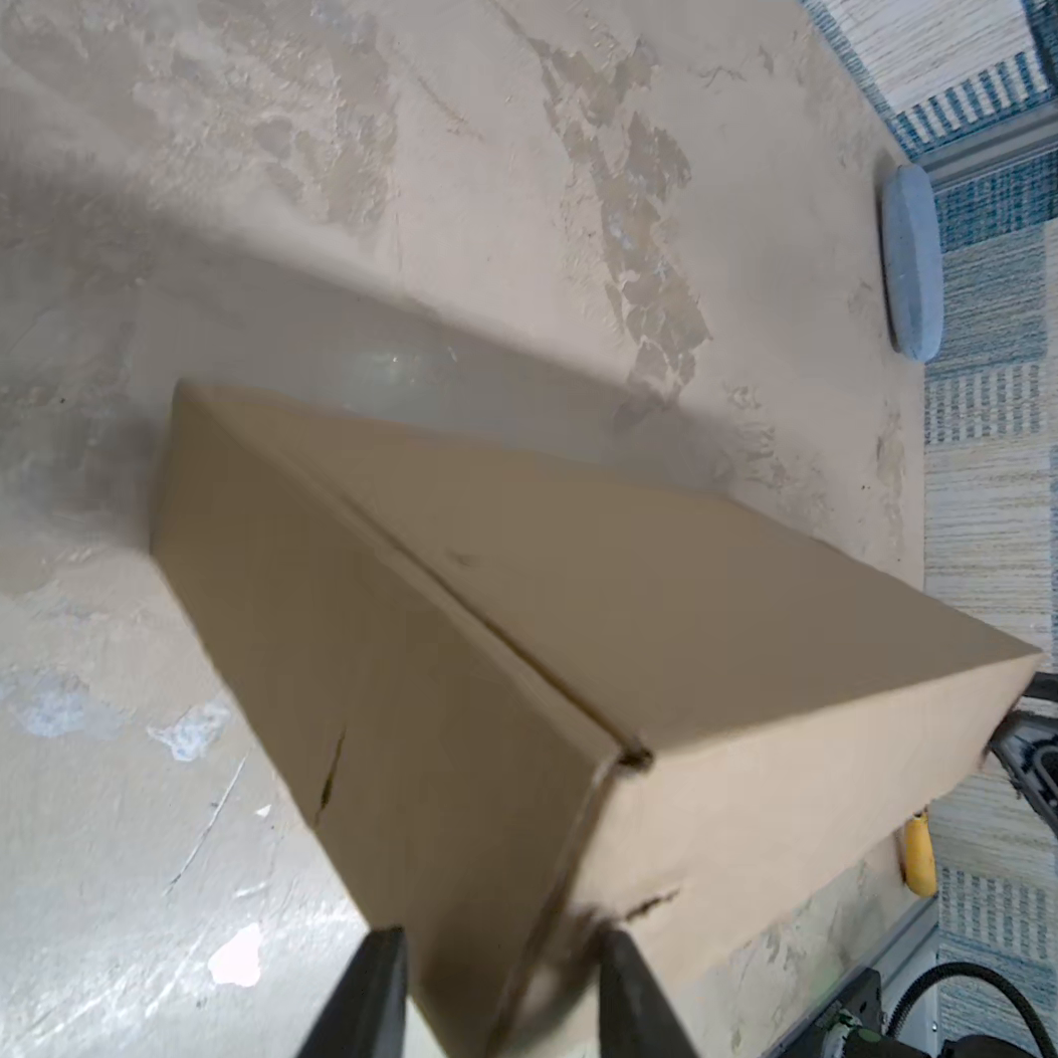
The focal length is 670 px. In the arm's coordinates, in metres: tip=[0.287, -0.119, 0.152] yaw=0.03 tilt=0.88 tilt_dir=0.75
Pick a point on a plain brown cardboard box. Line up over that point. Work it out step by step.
Plain brown cardboard box: pixel (591, 700)
Going straight down, the gripper lands at: (489, 971)
Offset right in the picture ≈ 0.002 m
Offset up in the picture ≈ 0.036 m
Picture right, in the arm's axes = (cos(yaw), sin(yaw)) = (cos(0.03), sin(0.03)) = (1.000, 0.030)
Picture up, in the arm's axes = (-sin(yaw), cos(yaw)) = (-0.030, 1.000)
Move = offset right × picture right + offset up × picture up = 0.002 × (1.000, 0.030) + 0.036 × (-0.030, 1.000) = (0.001, 0.036) m
Goal = tip + move = (0.287, -0.119) + (0.001, 0.036) = (0.288, -0.083) m
Length of the move = √(0.001² + 0.036²) = 0.036 m
Lined up before the move (within 0.02 m)? 0.036 ≥ 0.02, so no
